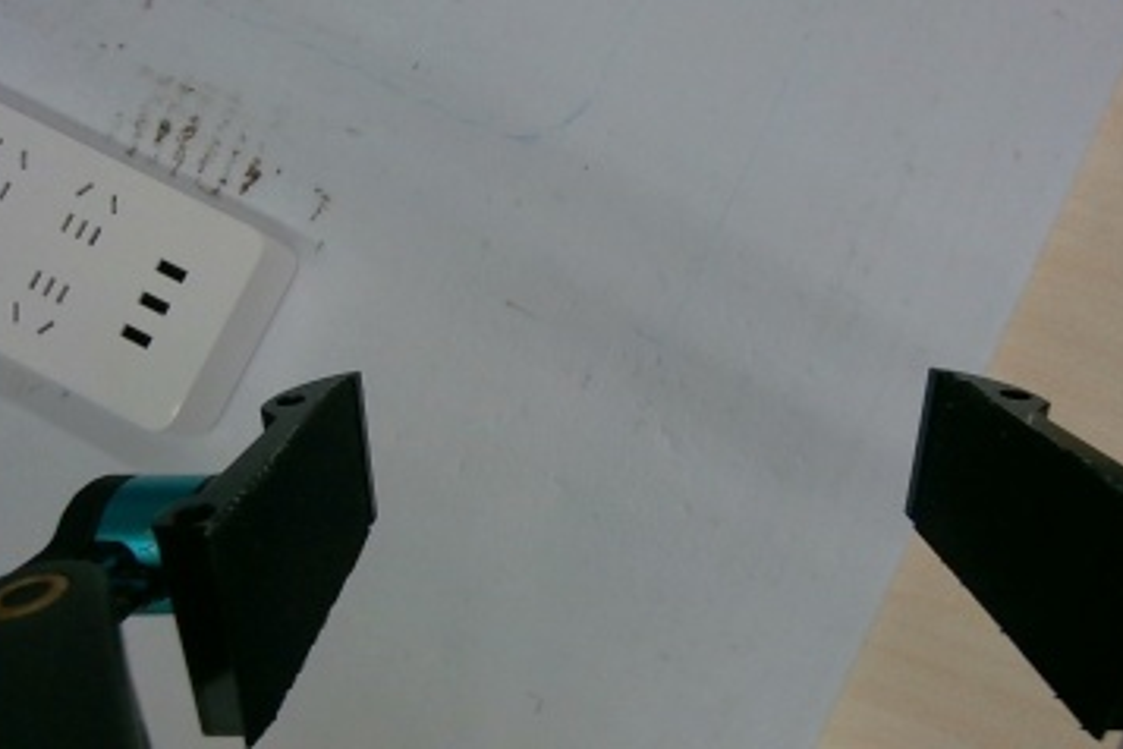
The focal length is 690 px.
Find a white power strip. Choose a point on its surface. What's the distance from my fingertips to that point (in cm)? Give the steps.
Where the fingertips would meet: pixel (622, 410), depth: about 11.2 cm
White power strip: pixel (70, 262), depth: about 26.1 cm
Ahead = object depth - fingertip depth = 26.1 - 11.2 = 14.9 cm
Right of the fingertips: about -20.1 cm
Down from the fingertips: about -4.8 cm
Total distance = sqrt(ahead^2 + right^2 + down^2) = sqrt(14.9^2 + (-20.1)^2 + (-4.8)^2) = 25.5 cm
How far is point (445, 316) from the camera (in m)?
0.283
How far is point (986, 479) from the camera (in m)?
0.087
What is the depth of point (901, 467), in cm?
27.0
